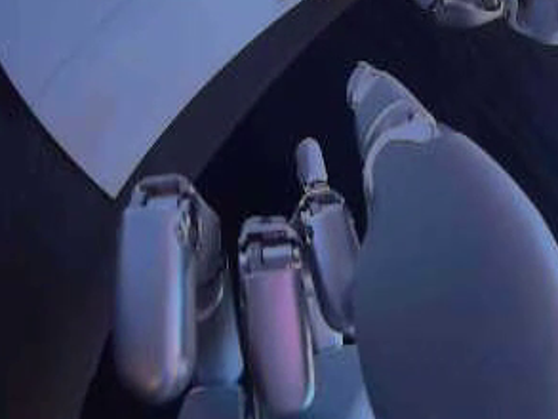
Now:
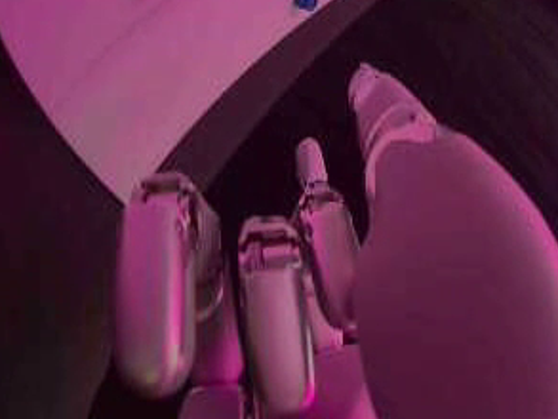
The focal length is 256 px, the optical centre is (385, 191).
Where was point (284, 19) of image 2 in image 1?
[272, 5]
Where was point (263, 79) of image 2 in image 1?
[252, 66]
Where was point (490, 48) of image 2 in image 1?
[487, 39]
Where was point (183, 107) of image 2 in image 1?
[167, 94]
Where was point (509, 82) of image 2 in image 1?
[506, 74]
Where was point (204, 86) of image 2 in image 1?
[189, 73]
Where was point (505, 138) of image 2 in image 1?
[502, 129]
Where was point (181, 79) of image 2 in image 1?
[164, 65]
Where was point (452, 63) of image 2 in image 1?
[449, 54]
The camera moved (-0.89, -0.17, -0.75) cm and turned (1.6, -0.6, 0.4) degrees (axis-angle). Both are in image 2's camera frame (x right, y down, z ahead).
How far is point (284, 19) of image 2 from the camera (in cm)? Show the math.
In image 1: (272, 5)
Lens distortion: too large to triangulate
Depth ≈ 24.6 cm
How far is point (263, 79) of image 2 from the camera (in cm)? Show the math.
In image 1: (252, 66)
Lens distortion: too large to triangulate
Depth ≈ 29.0 cm
